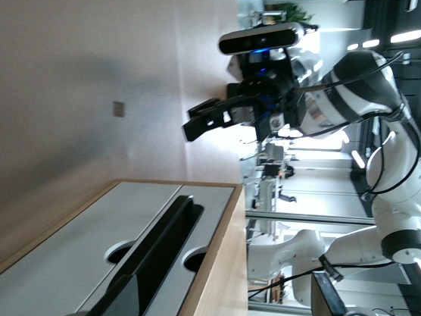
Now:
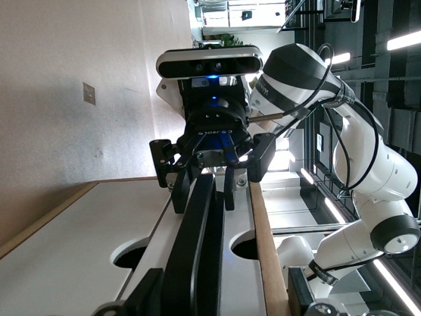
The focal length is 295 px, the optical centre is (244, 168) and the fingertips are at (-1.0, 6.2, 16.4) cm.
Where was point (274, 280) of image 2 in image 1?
[194, 296]
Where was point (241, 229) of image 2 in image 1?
[200, 244]
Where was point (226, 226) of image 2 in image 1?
[190, 239]
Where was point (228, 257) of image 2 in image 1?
[175, 269]
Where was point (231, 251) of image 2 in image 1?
[182, 264]
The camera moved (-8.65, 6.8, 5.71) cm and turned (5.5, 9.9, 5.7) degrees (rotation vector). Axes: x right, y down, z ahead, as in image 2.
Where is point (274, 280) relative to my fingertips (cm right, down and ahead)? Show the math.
Same point in image 1: (194, 296)
Lens distortion: small
With the camera's turn undone = (194, 296) rotated by (-5.5, -9.9, -5.7) degrees = (151, 345)
Parallax in x = 151 − 274 = -123 px
Pixels from centre = 151 − 244 = -93 px
Depth = (focal length × move right − pixels from centre × move ahead) ÷ parallax = (295 × (-8.65) − (-93) × 5.71) ÷ (-123) = (-2551.75 − (-531.03)) ÷ (-123) = -2020.72 ÷ (-123) = 16.4 cm
Right of the camera = (x − centre x) × depth ÷ focal length = (274 − 244) × 16.4 ÷ 295 = 1.7 cm
Down from the camera = (y − centre y) × depth ÷ focal length = (280 − 168) × 16.4 ÷ 295 = 6.2 cm
From the fingertips = (right, down, depth) − fingertips = (1.7, 6.2, 16.4) − (-1.0, 6.2, 16.4) = (2.7, 0.0, 0.0) cm
Between the fingers? maybe
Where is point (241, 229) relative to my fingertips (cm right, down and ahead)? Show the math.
Same point in image 1: (200, 244)
Lens distortion: small
With the camera's turn undone = (200, 244) rotated by (-5.5, -9.9, -5.7) degrees = (154, 286)
Parallax in x = 154 − 241 = -87 px
Pixels from centre = 154 − 244 = -90 px
Depth = (focal length × move right − pixels from centre × move ahead) ÷ parallax = (295 × (-8.65) − (-90) × 5.71) ÷ (-87) = (-2551.75 − (-513.9)) ÷ (-87) = -2037.85 ÷ (-87) = 23.4 cm
Right of the camera = (x − centre x) × depth ÷ focal length = (241 − 244) × 23.4 ÷ 295 = -0.2 cm
Down from the camera = (y − centre y) × depth ÷ focal length = (229 − 168) × 23.4 ÷ 295 = 4.8 cm
From the fingertips = (right, down, depth) − fingertips = (-0.2, 4.8, 23.4) − (-1.0, 6.2, 16.4) = (0.8, -1.4, 7.0) cm
Between the fingers? no
